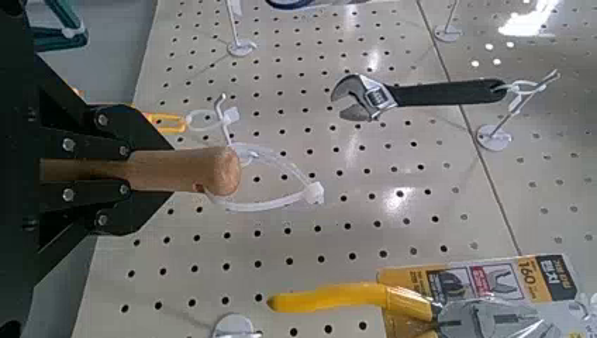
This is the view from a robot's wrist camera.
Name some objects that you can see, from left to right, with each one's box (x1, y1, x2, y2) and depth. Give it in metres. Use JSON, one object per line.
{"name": "white zip tie", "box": [62, 21, 86, 39], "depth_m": 0.283}
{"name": "yellow handled pliers", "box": [268, 283, 560, 338], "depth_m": 0.176}
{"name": "black adjustable wrench", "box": [331, 75, 507, 121], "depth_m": 0.252}
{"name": "white pegboard hook", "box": [434, 0, 463, 42], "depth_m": 0.422}
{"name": "white pegboard hook", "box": [476, 69, 560, 151], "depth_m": 0.337}

